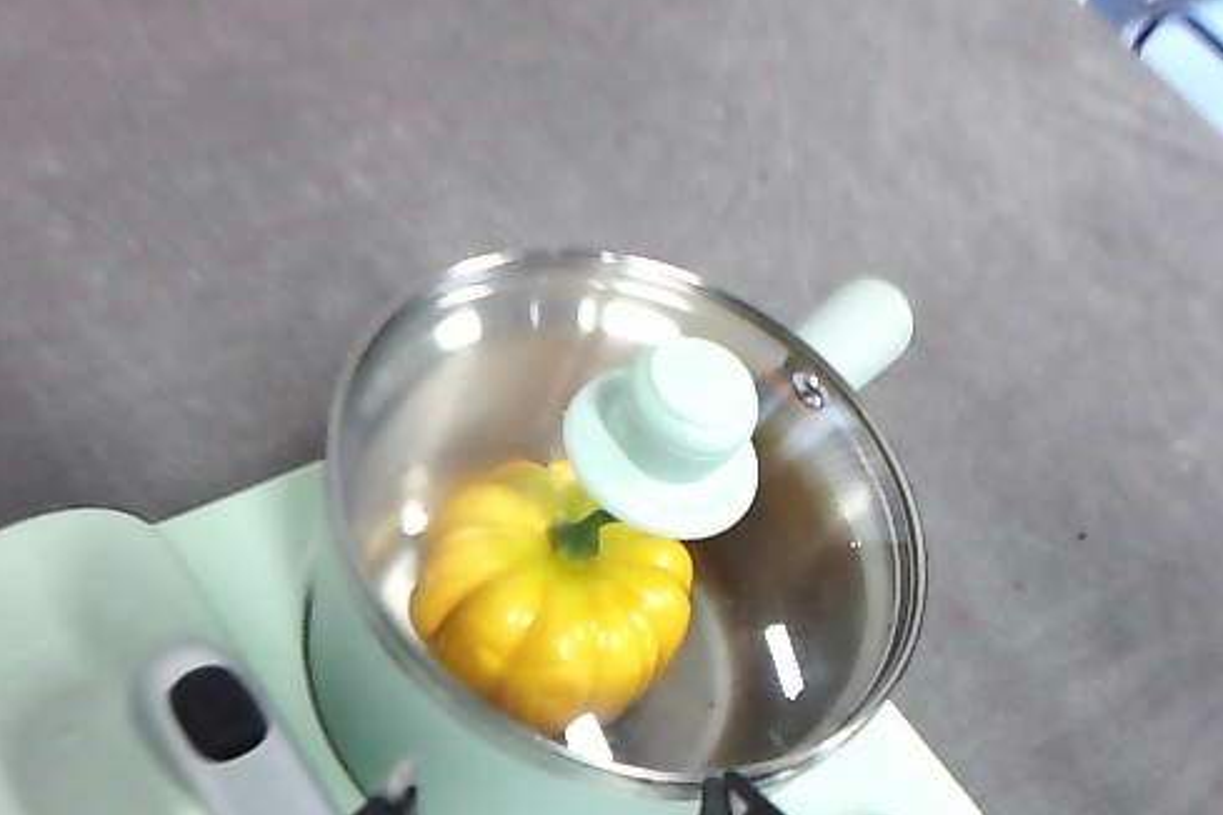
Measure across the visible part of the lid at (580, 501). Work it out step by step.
Real size ≈ 15.5 cm
Edges: (330, 438), (921, 588)
Apparent size = √((921 − 330)² + (588 − 438)²) = 610 px
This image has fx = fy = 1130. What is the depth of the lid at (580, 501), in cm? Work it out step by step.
Depth = focal length × real size ÷ apparent size = 1130 × 15.5 ÷ 610 = 28.7 cm
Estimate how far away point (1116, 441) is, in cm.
57.4
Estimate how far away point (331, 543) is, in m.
0.26
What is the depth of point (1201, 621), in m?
0.53
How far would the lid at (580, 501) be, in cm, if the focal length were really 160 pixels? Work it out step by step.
Depth = focal length × real size ÷ apparent size = 160 × 15.5 ÷ 610 = 4.1 cm
